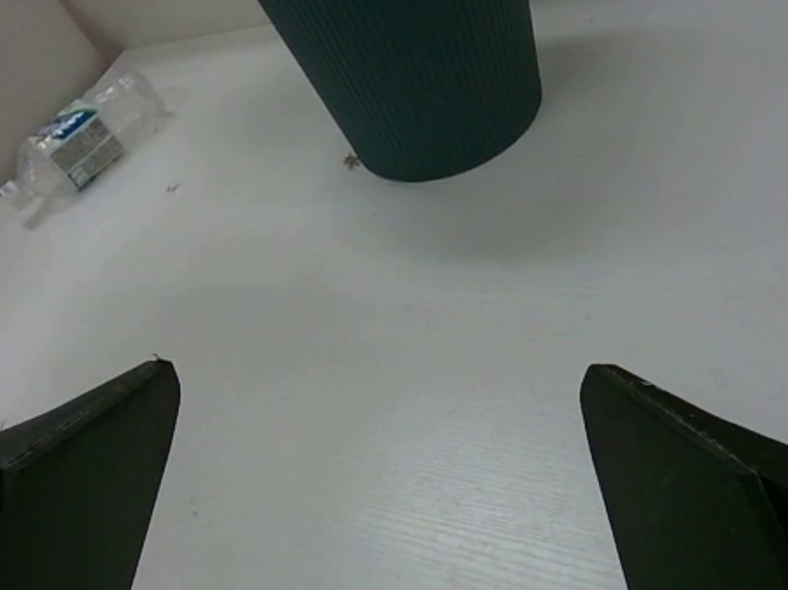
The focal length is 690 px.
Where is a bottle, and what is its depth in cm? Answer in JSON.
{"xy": [123, 109], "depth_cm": 76.3}
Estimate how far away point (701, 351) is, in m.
0.37
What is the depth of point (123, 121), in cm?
76.7
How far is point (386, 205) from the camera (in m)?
0.54
